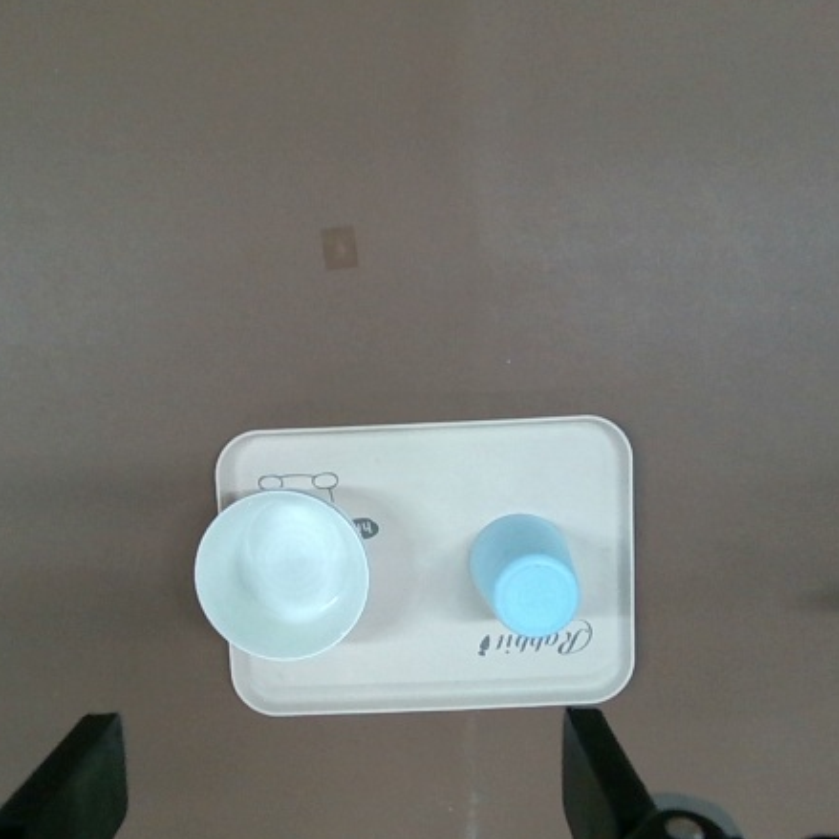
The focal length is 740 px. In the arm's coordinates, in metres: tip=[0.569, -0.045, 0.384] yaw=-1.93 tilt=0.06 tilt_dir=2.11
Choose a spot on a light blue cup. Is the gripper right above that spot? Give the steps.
Light blue cup: pixel (522, 568)
Going straight down, the gripper lands at: (398, 458)
Error right in the picture ~ 0.080 m
Error up in the picture ~ -0.060 m
Picture right, in the arm's axes = (cos(yaw), sin(yaw)) = (cos(-1.93), sin(-1.93)) = (-0.352, -0.936)
Picture up, in the arm's axes = (-sin(yaw), cos(yaw)) = (0.936, -0.352)
Move = error right * picture right + error up * picture up = 0.080 * (-0.352, -0.936) + (-0.060) * (0.936, -0.352) = (-0.084, -0.054) m
Goal = tip + move = (0.569, -0.045) + (-0.084, -0.054) = (0.485, -0.099) m
Length of the move = sqrt((-0.084)**2 + (-0.054)**2) = 0.100 m
Lined up (within 0.02 m)? 0.100 >= 0.02, so no
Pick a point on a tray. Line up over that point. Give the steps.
Tray: pixel (419, 488)
Going straight down, the gripper lands at: (398, 458)
Error right in the picture ~ 0.015 m
Error up in the picture ~ -0.022 m
Picture right, in the arm's axes = (cos(yaw), sin(yaw)) = (cos(-1.93), sin(-1.93)) = (-0.352, -0.936)
Picture up, in the arm's axes = (-sin(yaw), cos(yaw)) = (0.936, -0.352)
Move = error right * picture right + error up * picture up = 0.015 * (-0.352, -0.936) + (-0.022) * (0.936, -0.352) = (-0.026, -0.006) m
Goal = tip + move = (0.569, -0.045) + (-0.026, -0.006) = (0.543, -0.051) m
Length of the move = sqrt((-0.026)**2 + (-0.006)**2) = 0.027 m
Already lined up (within 0.02 m)? 0.027 >= 0.02, so no
